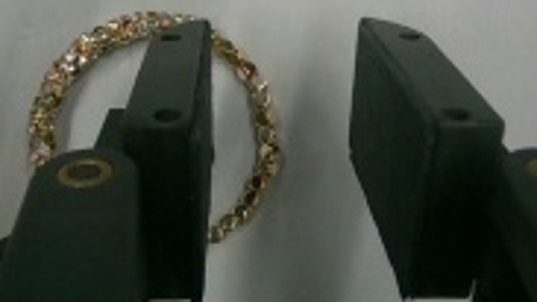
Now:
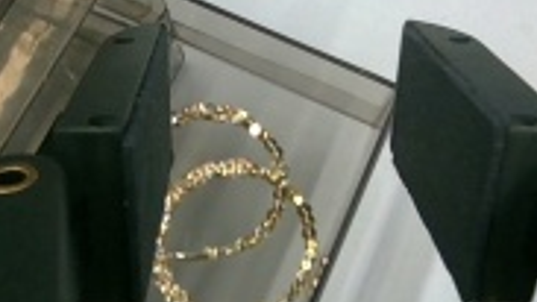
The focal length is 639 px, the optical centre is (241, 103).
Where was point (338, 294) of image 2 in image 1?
out of view
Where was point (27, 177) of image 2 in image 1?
on the gripper
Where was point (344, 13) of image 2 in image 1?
out of view
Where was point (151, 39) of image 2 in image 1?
on the gripper
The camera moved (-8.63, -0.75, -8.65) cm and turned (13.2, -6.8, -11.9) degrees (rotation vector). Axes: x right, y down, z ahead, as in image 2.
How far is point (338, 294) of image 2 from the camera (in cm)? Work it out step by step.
Match in image 1: out of view, so can't triangulate
Depth ≈ 19.3 cm
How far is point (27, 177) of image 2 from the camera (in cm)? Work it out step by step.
Match in image 1: it moves with the camera, so can't triangulate
Depth ≈ 7.6 cm
